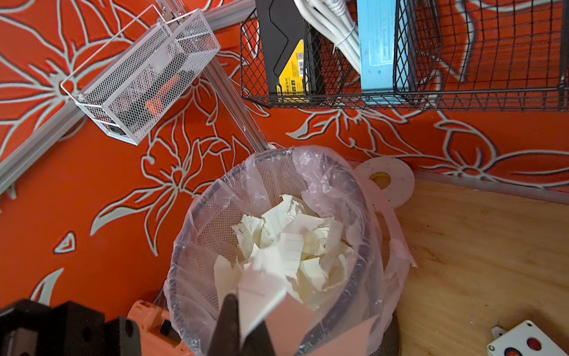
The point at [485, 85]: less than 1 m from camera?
yes
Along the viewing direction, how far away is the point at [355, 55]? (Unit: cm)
35.4 cm
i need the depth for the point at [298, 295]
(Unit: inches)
13.0 in
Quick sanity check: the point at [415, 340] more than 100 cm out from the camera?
no
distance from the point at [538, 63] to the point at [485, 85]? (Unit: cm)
5.9 cm
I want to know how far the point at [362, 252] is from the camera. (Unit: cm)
26.2 cm
